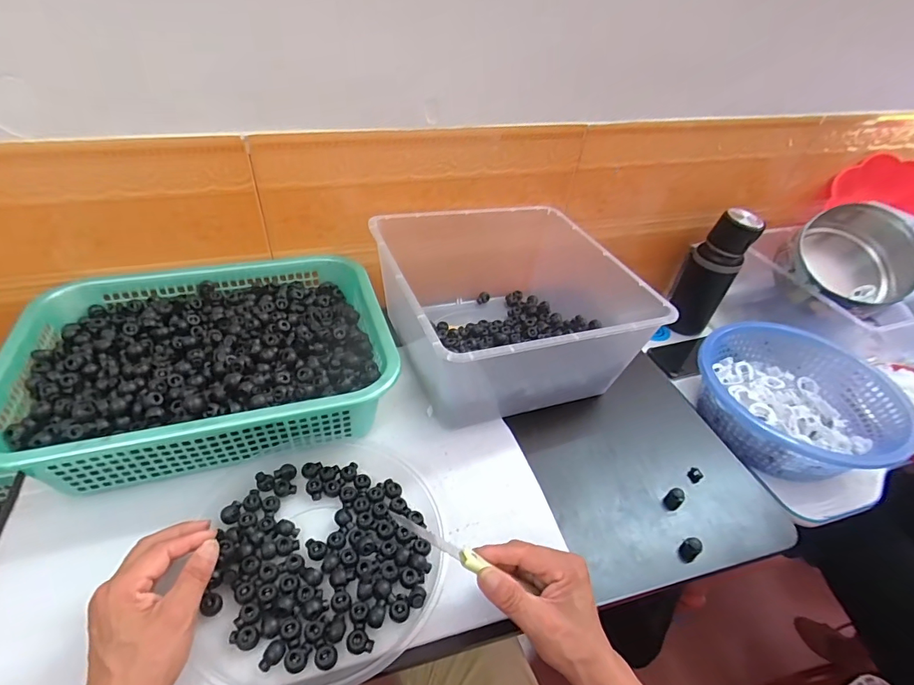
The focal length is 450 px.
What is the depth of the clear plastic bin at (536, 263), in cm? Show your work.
Opposite edges: (388, 315), (677, 315)
Actual span ≈ 38.7 cm
Span in pixels = 677 − 388 = 289 px
Depth = focal length × actual span ÷ span in pixels = 450 × 38.7 ÷ 289 = 60.3 cm
